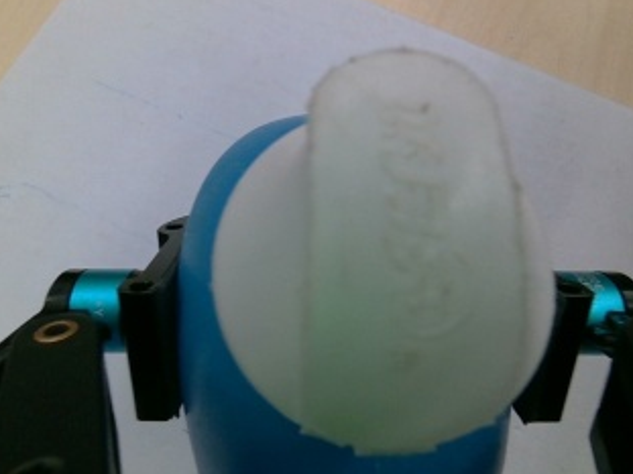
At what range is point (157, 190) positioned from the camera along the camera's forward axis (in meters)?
0.237

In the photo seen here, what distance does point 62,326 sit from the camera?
0.235 feet

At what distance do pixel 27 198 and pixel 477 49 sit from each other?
27.5 cm

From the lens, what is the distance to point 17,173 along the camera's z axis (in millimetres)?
233

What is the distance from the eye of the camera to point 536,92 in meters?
0.270

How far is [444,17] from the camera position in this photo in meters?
0.303

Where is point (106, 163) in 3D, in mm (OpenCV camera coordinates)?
(-116, -41, 239)

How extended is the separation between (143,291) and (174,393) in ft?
0.072

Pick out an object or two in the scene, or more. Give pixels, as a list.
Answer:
- white cap [410,257]

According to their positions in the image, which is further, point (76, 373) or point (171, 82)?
point (171, 82)

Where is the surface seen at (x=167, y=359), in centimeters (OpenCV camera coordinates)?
(-2.8, 2.3, 8.2)

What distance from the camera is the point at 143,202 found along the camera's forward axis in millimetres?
234

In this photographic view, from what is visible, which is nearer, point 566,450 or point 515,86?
point 566,450

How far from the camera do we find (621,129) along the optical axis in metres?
0.267

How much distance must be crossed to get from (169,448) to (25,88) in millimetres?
216

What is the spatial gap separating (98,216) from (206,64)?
109 millimetres

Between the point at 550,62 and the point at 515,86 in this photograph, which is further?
the point at 550,62

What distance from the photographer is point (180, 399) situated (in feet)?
0.282
